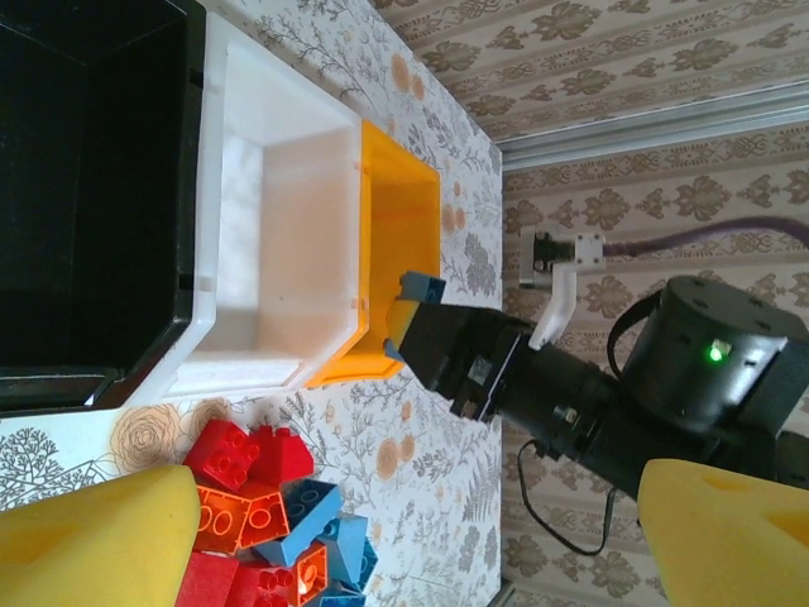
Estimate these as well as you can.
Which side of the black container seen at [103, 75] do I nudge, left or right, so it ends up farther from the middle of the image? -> right
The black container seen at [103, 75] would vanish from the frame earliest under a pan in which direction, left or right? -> right
